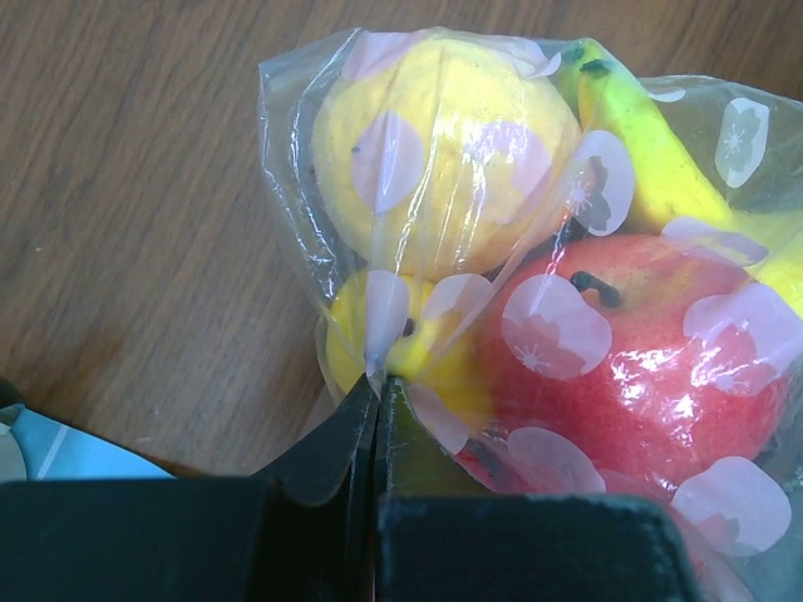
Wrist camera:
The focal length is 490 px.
how far from the red apple are the gripper tips right now
Answer in mm. Answer in JSON.

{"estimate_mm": 80}

How long is a straight line from the fingertips to the yellow plastic fruit at column 442, row 149 in mm? Answer in JSON.

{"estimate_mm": 73}

